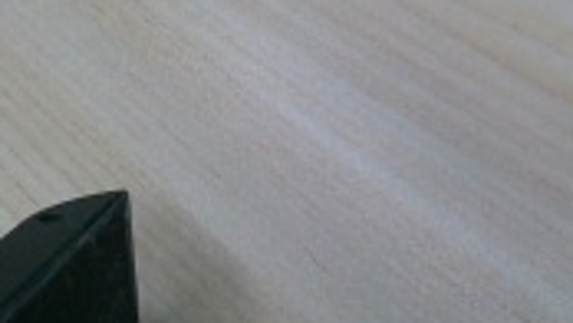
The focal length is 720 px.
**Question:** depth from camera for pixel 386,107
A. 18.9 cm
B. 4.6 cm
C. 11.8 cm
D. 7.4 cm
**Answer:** C.

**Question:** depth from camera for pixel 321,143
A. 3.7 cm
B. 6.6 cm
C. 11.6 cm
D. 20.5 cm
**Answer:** C.

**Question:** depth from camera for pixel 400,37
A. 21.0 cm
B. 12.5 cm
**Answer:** B.

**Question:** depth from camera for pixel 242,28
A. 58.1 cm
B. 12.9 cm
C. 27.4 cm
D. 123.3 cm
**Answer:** B.

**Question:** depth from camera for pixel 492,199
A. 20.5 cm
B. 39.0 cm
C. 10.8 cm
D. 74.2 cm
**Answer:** C.

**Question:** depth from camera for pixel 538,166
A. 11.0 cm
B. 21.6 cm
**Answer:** A.

